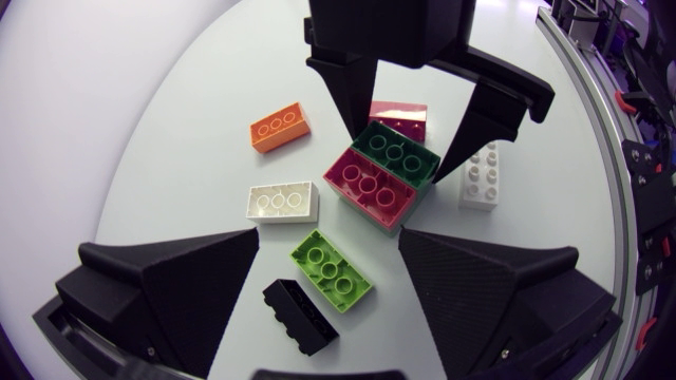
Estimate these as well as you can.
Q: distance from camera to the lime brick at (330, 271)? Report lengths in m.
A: 0.173 meters
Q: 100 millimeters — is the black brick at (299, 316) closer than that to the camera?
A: No
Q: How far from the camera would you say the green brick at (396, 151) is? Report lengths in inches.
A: 6.9 inches
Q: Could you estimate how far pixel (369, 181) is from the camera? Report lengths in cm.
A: 17.0 centimeters
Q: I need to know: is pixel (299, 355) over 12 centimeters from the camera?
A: Yes
